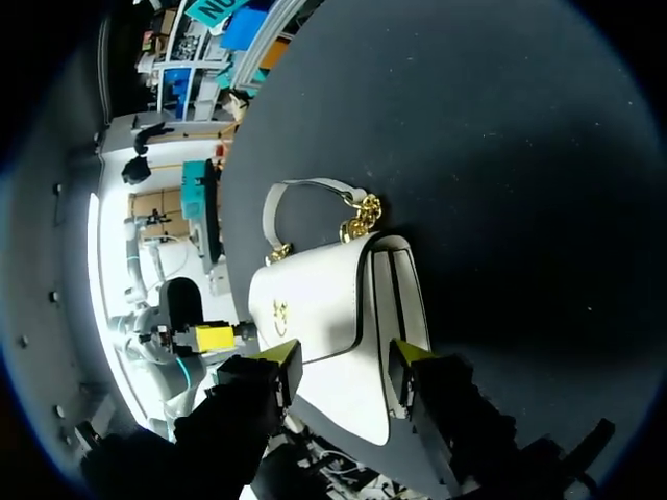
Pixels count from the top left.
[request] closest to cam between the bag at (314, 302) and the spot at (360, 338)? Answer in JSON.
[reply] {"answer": "spot at (360, 338)"}
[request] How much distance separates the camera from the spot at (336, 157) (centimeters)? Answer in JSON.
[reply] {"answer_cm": 18.0}
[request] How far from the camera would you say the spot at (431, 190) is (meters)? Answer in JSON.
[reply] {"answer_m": 0.119}
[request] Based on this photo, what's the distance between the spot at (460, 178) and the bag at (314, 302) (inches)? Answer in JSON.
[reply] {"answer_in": 4.4}
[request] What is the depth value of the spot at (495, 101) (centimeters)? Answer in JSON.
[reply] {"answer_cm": 7.5}
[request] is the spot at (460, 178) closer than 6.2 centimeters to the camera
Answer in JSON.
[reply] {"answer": false}
